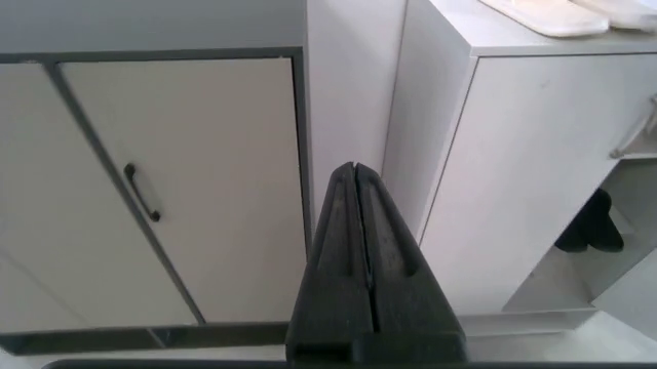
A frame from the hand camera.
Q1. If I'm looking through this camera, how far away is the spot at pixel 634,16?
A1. 355 millimetres.

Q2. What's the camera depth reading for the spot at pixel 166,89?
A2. 372 millimetres.

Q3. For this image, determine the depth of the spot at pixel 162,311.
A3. 672 millimetres.

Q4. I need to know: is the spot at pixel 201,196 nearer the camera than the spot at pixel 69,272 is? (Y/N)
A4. Y.

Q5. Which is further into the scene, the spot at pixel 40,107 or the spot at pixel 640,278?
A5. The spot at pixel 640,278.

